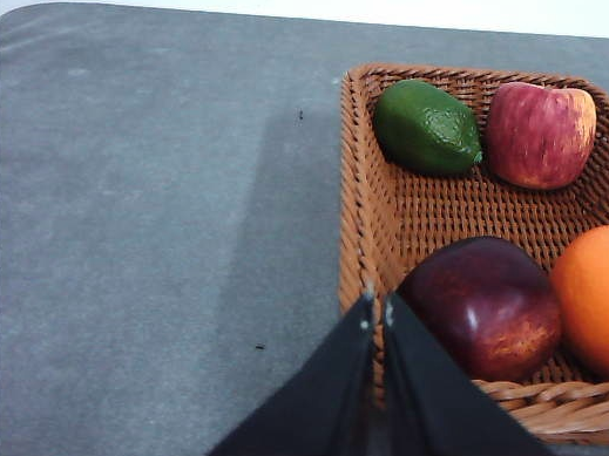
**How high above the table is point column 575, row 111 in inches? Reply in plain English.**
Its height is 3.0 in.

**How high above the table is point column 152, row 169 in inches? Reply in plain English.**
Its height is 0.0 in.

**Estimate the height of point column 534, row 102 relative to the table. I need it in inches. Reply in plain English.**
It's 3.1 in up.

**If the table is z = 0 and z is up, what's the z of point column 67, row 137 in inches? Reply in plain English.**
It's 0.0 in up.

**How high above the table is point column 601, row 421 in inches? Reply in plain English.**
Its height is 2.5 in.

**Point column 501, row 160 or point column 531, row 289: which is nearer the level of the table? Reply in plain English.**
It's point column 501, row 160.

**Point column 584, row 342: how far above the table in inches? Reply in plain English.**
Its height is 1.6 in.

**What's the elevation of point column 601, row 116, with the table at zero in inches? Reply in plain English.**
It's 2.2 in up.

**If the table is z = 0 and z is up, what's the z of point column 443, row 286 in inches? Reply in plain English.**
Its height is 2.6 in.

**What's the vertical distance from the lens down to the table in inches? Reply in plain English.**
The camera is at 8.3 in.

